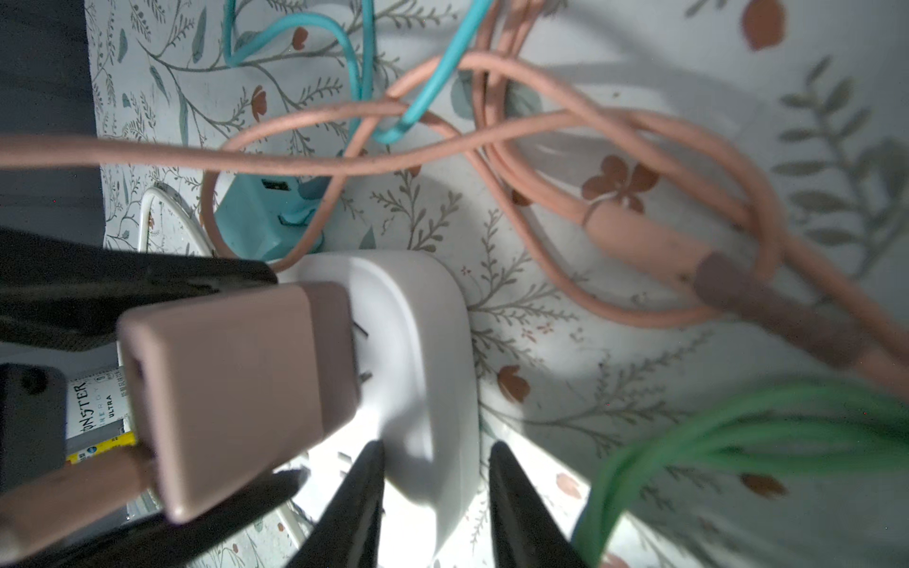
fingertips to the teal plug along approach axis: 0.065 m
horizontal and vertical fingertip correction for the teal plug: Left: 0.069 m, up: 0.050 m
